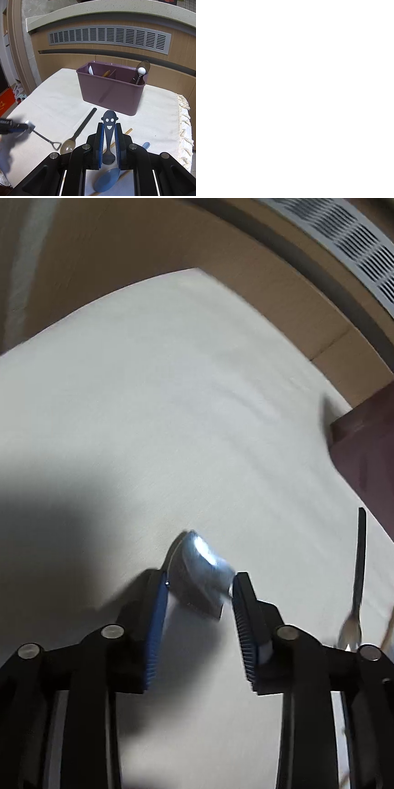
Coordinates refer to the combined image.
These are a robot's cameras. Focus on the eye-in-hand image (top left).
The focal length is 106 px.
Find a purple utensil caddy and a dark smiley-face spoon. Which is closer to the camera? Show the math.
Purple utensil caddy: at (111, 91), depth: about 26.8 cm
Dark smiley-face spoon: at (109, 119), depth: about 12.8 cm
Compare the depths: 12.8 < 26.8
Closer to the camera: dark smiley-face spoon
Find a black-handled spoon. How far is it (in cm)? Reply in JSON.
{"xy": [78, 131], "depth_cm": 25.2}
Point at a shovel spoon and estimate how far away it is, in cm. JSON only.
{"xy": [47, 139], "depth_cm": 22.7}
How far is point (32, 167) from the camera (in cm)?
16.0
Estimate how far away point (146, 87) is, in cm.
40.5
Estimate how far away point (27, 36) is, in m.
0.46
